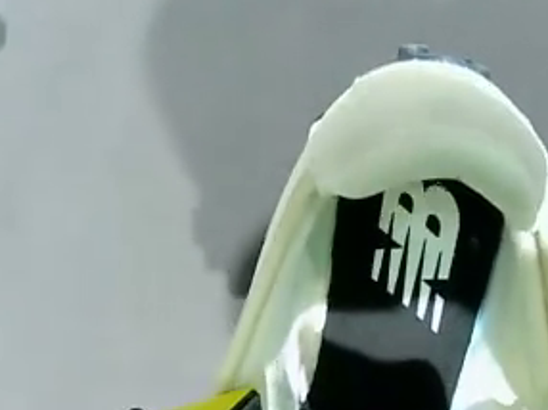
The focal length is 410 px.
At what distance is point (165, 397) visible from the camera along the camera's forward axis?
213 millimetres

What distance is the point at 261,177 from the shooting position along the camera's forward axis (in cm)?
19.3

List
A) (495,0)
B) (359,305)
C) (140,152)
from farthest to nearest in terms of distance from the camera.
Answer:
1. (140,152)
2. (495,0)
3. (359,305)

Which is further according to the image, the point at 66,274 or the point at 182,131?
the point at 66,274

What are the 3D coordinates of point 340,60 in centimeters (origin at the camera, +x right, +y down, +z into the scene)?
(2.8, -6.8, 18.3)

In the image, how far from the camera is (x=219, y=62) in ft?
0.642

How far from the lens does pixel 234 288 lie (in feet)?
0.654

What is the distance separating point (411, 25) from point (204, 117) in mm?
108

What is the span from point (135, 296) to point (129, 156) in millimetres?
73

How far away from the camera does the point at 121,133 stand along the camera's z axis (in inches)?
8.25

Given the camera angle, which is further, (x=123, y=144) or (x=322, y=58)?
(x=123, y=144)

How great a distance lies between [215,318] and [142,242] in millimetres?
55

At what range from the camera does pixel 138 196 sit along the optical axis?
209mm

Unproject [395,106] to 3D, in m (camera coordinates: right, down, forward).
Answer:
(0.032, -0.028, 0.107)

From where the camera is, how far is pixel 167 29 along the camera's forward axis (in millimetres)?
202

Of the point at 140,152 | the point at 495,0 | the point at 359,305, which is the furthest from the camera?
the point at 140,152

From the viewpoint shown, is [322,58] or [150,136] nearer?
[322,58]

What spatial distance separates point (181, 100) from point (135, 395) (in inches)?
6.56

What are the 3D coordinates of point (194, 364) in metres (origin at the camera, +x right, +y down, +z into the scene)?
(-0.047, 0.083, 0.207)

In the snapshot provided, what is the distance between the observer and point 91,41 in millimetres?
214

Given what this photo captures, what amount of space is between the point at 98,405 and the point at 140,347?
6.3cm

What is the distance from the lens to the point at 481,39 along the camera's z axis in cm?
16.7

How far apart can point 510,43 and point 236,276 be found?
0.581ft
